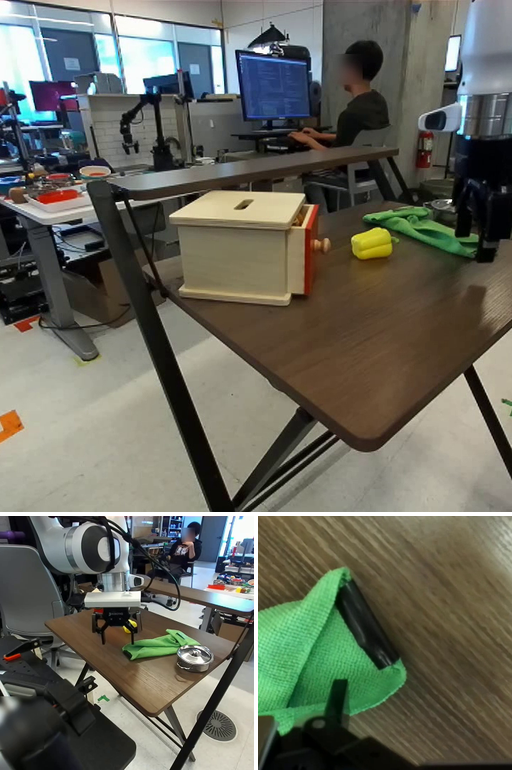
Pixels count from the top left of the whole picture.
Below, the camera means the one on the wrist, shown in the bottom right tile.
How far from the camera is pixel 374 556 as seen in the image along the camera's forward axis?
168 mm

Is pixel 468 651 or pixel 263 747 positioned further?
pixel 468 651

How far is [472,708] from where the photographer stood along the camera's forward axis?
18.6 centimetres

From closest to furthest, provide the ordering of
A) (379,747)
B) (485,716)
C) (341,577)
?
(379,747) < (341,577) < (485,716)

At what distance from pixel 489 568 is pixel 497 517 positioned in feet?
0.079

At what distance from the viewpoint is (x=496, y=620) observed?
0.173 meters

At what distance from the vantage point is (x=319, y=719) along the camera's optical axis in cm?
11.4

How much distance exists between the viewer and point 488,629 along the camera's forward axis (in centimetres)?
17.5

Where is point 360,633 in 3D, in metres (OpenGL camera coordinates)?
(-0.013, 0.005, -0.173)

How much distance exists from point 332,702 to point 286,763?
3.0cm

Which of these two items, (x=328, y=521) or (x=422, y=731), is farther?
(x=422, y=731)

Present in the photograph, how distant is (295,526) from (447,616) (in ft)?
0.299

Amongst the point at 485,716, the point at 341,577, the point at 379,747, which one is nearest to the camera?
the point at 379,747

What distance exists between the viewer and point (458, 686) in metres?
0.183

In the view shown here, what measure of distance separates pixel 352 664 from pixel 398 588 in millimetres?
49

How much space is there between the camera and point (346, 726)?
13.9cm

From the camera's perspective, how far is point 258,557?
17.1 centimetres

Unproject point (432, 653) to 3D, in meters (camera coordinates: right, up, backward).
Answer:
(0.026, -0.006, -0.179)

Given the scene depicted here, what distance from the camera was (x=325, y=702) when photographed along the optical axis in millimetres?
182

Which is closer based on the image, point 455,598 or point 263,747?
point 263,747

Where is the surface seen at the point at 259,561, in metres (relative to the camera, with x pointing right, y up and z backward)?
(-0.066, 0.043, -0.172)
